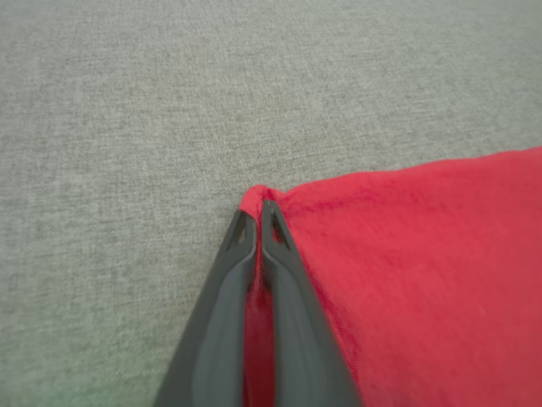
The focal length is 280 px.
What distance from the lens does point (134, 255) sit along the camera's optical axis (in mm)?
81

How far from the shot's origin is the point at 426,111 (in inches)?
4.83

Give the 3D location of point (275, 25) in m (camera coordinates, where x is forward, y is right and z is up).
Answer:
(0.133, 0.002, 0.088)

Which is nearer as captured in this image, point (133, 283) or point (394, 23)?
point (133, 283)

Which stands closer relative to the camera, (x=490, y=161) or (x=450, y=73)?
(x=490, y=161)

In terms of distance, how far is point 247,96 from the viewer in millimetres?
111

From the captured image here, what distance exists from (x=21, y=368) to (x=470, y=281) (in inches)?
5.27

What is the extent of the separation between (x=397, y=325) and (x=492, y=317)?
32 millimetres

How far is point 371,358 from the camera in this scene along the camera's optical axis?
0.08 metres

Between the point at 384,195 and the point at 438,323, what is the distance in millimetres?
43

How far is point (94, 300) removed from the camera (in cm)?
7.4

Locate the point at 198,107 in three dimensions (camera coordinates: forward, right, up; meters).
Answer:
(0.105, -0.028, 0.038)

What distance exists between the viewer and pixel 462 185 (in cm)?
10.8

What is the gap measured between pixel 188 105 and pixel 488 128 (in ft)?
0.42

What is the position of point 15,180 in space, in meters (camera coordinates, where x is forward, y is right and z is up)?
(0.083, -0.084, 0.007)

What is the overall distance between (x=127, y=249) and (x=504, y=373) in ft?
0.38

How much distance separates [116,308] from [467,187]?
12.7 centimetres

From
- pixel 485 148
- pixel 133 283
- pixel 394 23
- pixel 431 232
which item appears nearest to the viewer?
pixel 133 283

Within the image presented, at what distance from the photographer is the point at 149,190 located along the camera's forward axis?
89 mm

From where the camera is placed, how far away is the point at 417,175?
107 mm

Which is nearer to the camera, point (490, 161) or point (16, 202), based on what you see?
point (16, 202)

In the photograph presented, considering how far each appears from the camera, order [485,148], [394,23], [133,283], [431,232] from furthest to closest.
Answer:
[394,23], [485,148], [431,232], [133,283]

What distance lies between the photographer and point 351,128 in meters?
0.11
